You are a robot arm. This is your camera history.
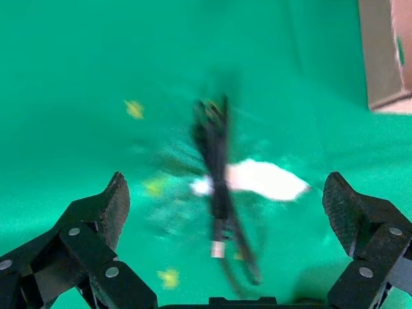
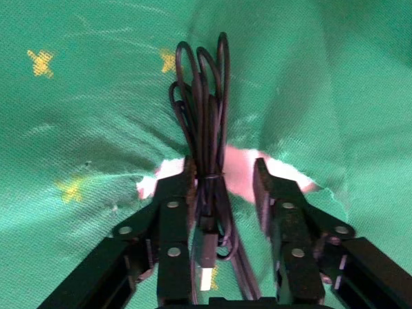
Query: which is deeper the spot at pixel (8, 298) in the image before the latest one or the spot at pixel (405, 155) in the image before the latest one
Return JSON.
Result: {"estimate": "spot at pixel (405, 155) in the image before the latest one"}
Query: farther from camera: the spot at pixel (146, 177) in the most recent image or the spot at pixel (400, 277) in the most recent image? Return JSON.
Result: {"estimate": "spot at pixel (146, 177) in the most recent image"}
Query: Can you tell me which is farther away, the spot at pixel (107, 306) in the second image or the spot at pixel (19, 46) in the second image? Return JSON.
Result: {"estimate": "spot at pixel (19, 46) in the second image"}
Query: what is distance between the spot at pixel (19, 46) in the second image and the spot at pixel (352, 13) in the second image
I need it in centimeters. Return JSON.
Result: {"estimate_cm": 19.0}
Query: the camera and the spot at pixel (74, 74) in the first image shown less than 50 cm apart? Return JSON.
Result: {"estimate": true}
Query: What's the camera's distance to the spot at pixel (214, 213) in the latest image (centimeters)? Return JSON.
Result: {"estimate_cm": 13.8}
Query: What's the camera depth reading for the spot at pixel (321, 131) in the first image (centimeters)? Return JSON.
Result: {"estimate_cm": 27.8}
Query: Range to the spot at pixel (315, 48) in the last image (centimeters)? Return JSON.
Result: {"estimate_cm": 17.9}
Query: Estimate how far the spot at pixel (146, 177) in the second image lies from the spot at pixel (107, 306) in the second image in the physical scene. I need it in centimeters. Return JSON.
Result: {"estimate_cm": 9.0}
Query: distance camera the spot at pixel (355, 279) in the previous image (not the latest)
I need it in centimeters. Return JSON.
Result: {"estimate_cm": 7.6}
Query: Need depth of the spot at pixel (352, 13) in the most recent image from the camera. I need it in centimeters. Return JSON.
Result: {"estimate_cm": 18.3}
